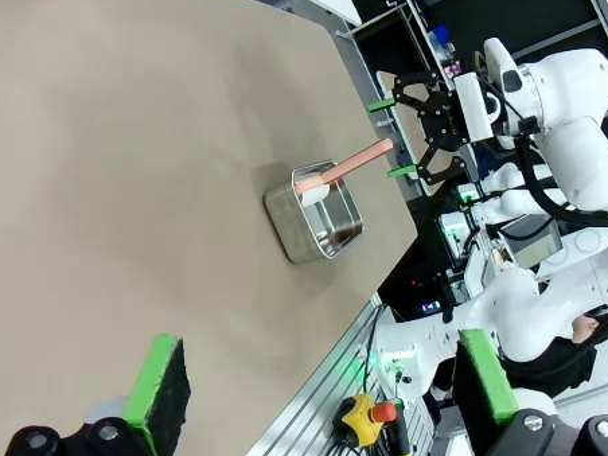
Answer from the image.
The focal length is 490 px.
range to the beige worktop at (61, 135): 0.388 meters
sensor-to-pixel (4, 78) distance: 0.347 meters
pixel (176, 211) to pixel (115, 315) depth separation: 0.109 meters
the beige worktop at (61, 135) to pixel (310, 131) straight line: 0.528 meters
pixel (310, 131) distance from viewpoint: 0.856 meters
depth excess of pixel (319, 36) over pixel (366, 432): 0.248 meters
